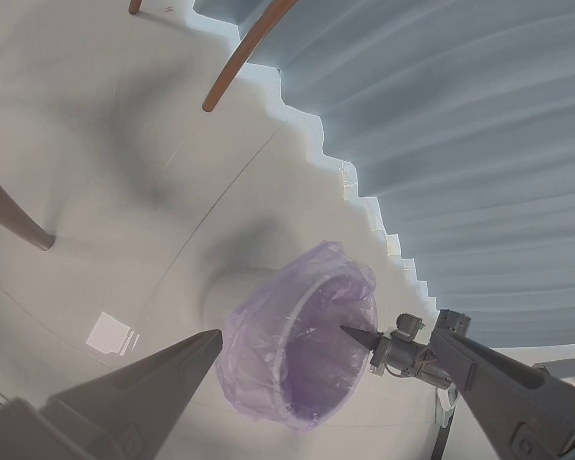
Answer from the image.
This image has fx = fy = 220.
**point (381, 250) or point (507, 191) nearer to camera**
Point (507, 191).

**Estimate how far from the lens point (417, 47) is.**
Roughly 364 mm.

**How far away does point (171, 237) sit from the point where this was shot?**
Roughly 416 mm.

**From point (507, 191), how far is point (381, 250)?**
Roughly 534 mm.

**Please report the distance between the lens and point (374, 138).**
Roughly 575 mm.

**Distance, point (171, 237) to point (407, 381)?**
Roughly 1257 mm.

